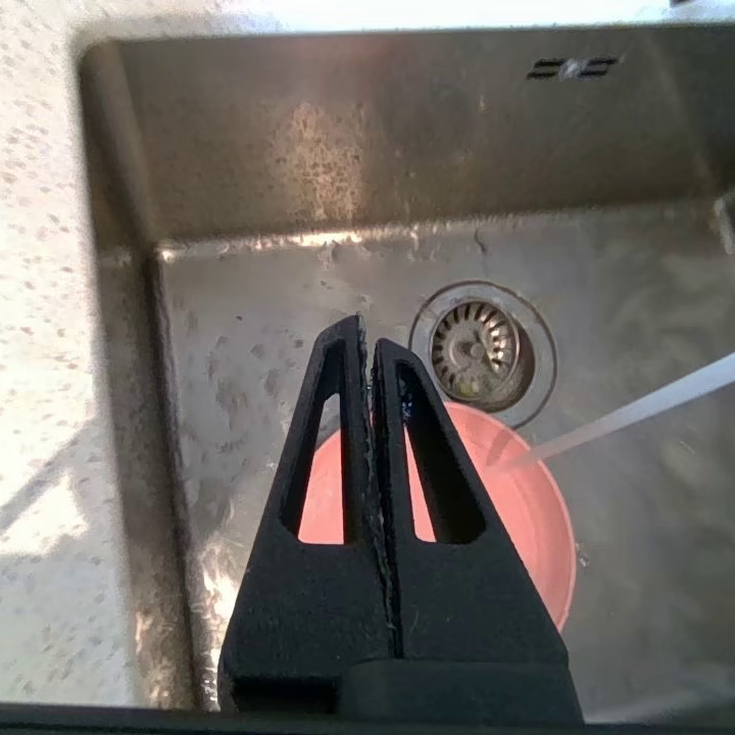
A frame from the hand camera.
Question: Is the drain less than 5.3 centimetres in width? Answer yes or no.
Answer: no

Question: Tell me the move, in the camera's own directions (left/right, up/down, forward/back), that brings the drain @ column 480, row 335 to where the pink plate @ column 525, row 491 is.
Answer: right 2.2 centimetres; down 11.3 centimetres; back 3.6 centimetres

